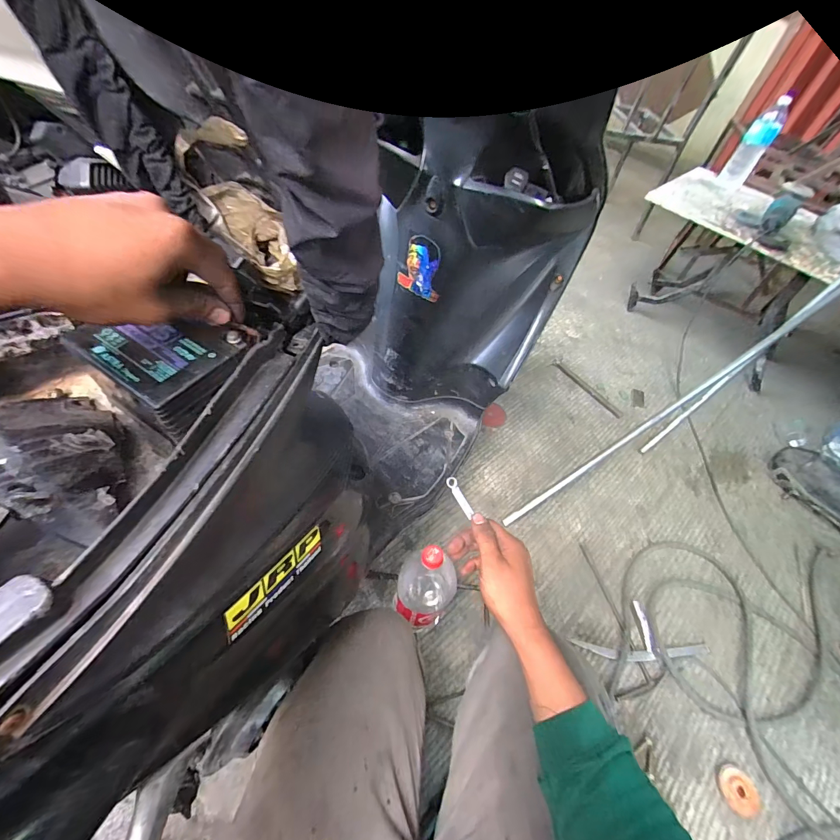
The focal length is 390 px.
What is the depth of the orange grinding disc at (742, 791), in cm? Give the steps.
Endpoints: (722, 765), (756, 817)
Physical size ≈ 11.1 cm
Size in the image = √((756 − 722)² + (817 − 765)²) = 62 px
Depth = focal length × physical size ÷ size in the image = 390 × 11.1 ÷ 62 = 69.8 cm
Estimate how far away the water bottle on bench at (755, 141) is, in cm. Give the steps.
Endpoints: (791, 92), (723, 187)
Physical size ≈ 37.9 cm
Size in the image = √((791 − 723)² + (187 − 92)²) = 117 px
Depth = focal length × physical size ÷ size in the image = 390 × 37.9 ÷ 117 = 126.3 cm
